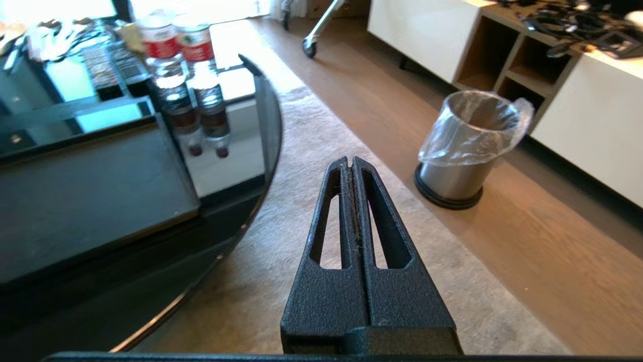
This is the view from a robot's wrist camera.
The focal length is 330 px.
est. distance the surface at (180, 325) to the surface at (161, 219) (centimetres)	44.9
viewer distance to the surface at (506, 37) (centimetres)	127.8
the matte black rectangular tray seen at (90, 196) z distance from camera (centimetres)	46.1
